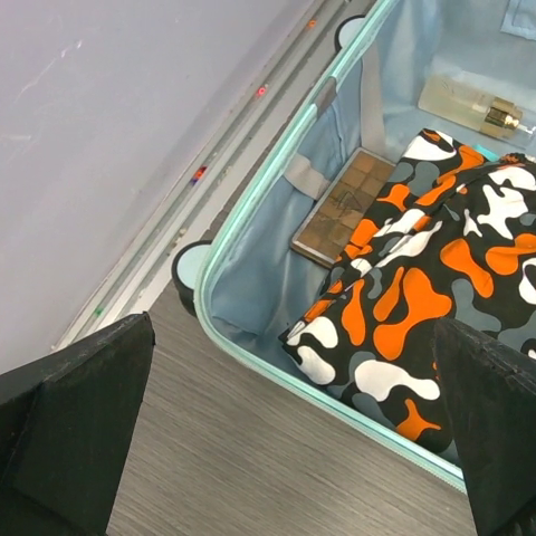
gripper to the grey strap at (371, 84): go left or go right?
right
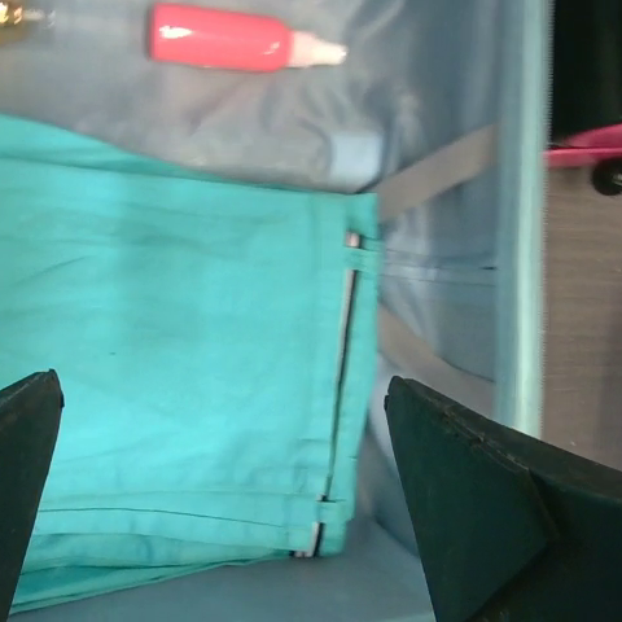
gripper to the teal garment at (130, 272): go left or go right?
left
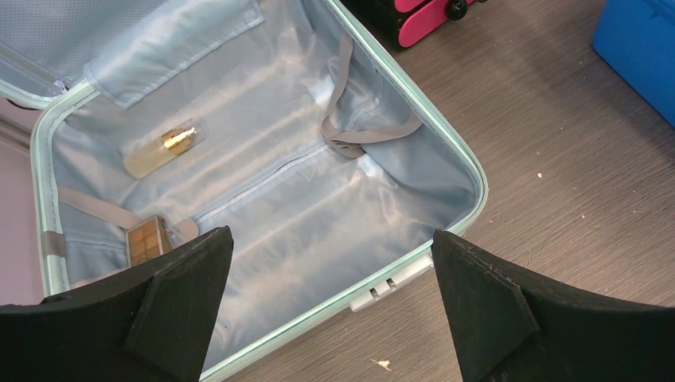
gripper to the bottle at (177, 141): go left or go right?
left
